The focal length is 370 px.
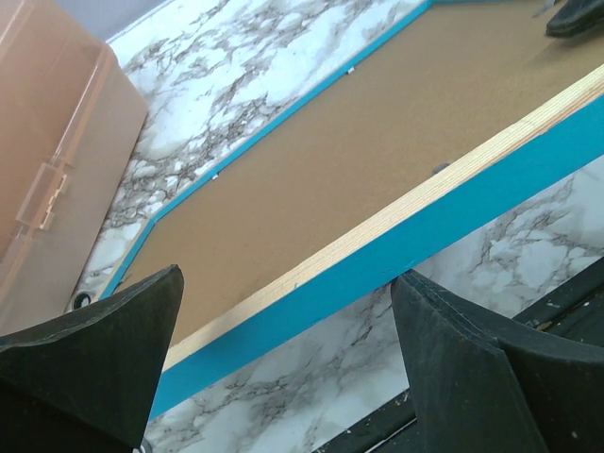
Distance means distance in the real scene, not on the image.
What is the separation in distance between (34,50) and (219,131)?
222mm

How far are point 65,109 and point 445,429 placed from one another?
1.609ft

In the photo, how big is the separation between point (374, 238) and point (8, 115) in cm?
41.9

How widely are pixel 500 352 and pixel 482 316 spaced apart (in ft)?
0.084

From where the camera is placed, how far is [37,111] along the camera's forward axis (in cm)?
39.2

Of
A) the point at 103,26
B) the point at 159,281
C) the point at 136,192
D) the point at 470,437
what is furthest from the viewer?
the point at 103,26

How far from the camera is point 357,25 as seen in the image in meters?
0.536

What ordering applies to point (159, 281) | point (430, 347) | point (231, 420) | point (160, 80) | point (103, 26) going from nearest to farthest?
point (430, 347)
point (159, 281)
point (231, 420)
point (160, 80)
point (103, 26)

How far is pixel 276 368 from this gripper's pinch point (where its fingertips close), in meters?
0.296

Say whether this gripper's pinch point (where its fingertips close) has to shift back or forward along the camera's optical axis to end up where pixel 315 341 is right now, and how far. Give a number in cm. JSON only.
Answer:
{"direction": "forward", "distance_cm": 26.3}

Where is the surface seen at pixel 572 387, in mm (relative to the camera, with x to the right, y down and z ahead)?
(37, 22, 51)

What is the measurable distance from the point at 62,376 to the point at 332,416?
36.1 centimetres

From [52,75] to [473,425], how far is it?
1.630ft

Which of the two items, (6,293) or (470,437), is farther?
(6,293)

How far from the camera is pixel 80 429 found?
0.262 ft

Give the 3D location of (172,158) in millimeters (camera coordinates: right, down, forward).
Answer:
(-190, -105, 530)

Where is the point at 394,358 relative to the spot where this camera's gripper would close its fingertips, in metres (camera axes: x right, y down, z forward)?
(0.102, 0.116, 0.241)

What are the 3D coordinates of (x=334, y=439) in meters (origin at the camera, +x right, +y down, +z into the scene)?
(0.031, 0.215, 0.379)

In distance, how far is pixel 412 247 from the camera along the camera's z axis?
0.429 feet

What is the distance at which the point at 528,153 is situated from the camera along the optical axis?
4.64 inches

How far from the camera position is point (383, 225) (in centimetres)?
13.0

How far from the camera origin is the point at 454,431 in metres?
0.089

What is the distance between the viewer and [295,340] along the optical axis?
418 millimetres

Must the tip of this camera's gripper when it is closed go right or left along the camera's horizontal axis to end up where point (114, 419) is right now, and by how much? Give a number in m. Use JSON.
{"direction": "left", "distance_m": 0.043}

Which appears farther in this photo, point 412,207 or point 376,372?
point 376,372

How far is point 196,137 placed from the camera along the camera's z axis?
0.533m

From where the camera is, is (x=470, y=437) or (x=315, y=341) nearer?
(x=470, y=437)
